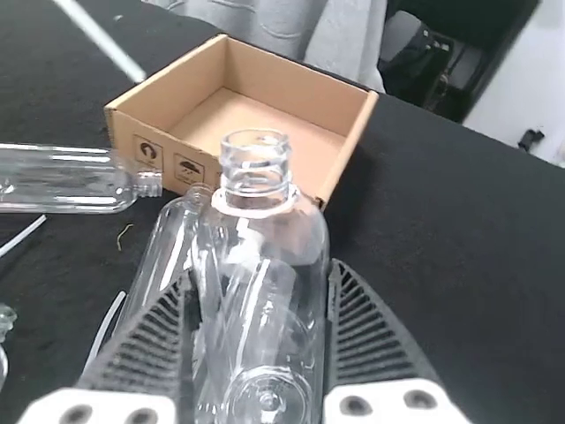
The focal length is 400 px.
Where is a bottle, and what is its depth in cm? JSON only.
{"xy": [44, 178], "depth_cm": 25.0}
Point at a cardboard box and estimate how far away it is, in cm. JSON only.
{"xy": [228, 86], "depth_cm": 39.0}
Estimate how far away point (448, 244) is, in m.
0.30
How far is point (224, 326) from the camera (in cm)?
11.6
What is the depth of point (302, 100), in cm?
36.9
